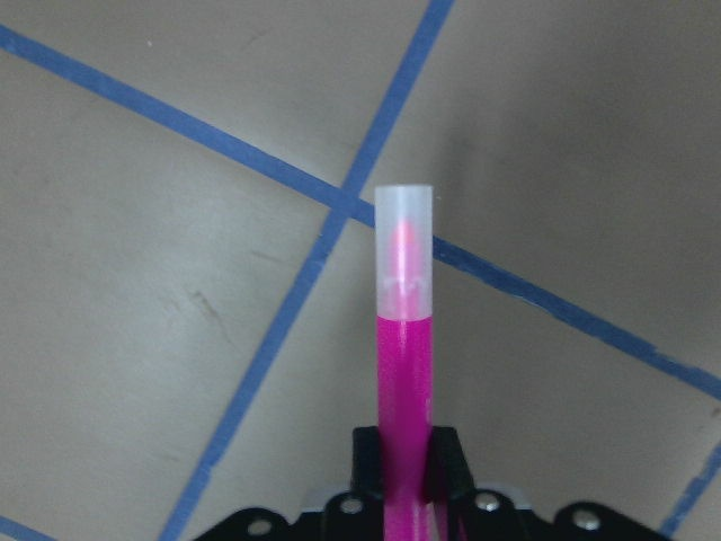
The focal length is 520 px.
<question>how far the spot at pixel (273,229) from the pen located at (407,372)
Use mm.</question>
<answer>Measured point to point, the spot at pixel (273,229) and the pen located at (407,372) are 135 millimetres apart.</answer>
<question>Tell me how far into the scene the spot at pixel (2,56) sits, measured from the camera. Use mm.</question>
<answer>The estimated depth of the spot at pixel (2,56) from the camera is 248 millimetres.</answer>
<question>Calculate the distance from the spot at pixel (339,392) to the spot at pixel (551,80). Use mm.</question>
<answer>The spot at pixel (551,80) lies at a distance from the spot at pixel (339,392) of about 185 millimetres.</answer>
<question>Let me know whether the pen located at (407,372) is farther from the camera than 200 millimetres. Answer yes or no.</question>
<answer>no</answer>
